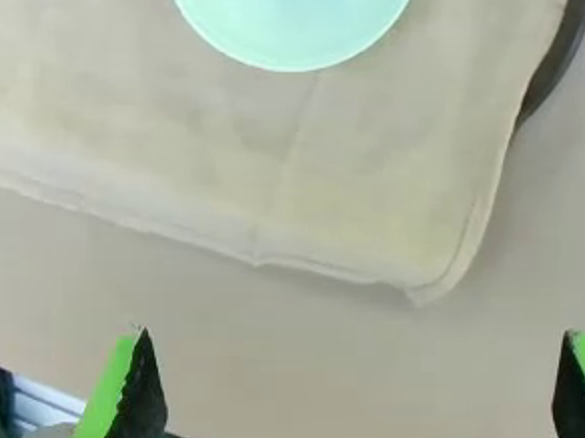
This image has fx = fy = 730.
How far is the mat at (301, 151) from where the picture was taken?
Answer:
~36.9 centimeters
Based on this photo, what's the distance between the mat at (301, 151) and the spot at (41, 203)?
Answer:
~15.7 centimeters
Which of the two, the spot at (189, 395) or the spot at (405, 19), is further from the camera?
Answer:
the spot at (189, 395)
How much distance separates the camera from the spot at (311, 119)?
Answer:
~36.7 centimeters
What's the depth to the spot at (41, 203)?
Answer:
~40.6 centimeters
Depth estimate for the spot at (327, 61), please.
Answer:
~32.4 centimeters
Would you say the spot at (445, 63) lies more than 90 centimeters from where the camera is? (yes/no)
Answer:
no
